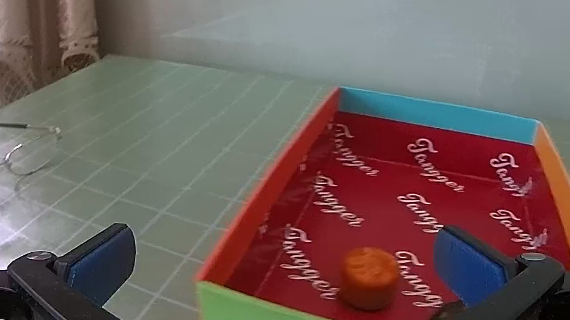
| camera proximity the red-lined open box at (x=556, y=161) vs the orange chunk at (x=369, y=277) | The orange chunk |
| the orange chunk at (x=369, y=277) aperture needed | 29 millimeters |
